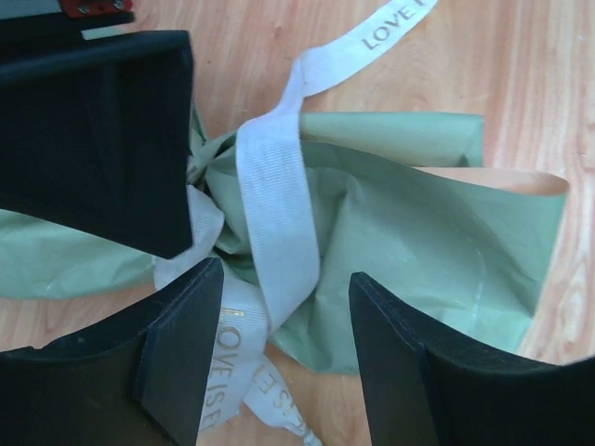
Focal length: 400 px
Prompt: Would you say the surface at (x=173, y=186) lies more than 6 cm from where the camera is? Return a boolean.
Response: true

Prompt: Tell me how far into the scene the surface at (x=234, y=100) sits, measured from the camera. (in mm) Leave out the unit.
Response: 261

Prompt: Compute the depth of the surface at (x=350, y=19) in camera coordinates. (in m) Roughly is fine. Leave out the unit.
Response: 0.26

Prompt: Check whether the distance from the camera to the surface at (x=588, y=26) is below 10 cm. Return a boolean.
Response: false

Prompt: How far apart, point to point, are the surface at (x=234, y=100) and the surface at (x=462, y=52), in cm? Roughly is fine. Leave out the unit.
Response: 14

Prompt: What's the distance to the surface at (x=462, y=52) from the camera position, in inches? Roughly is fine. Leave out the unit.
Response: 9

